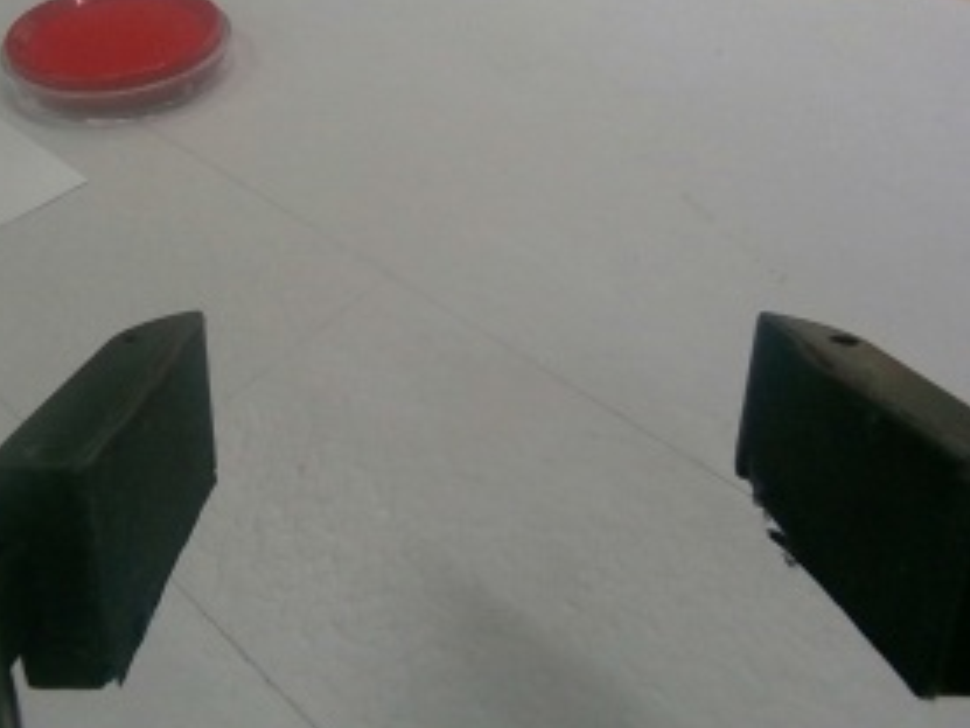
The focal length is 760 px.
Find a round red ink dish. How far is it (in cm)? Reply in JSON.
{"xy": [113, 50], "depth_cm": 26.5}
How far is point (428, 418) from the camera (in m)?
0.17
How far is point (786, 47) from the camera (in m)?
0.30
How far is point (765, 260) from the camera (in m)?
0.21
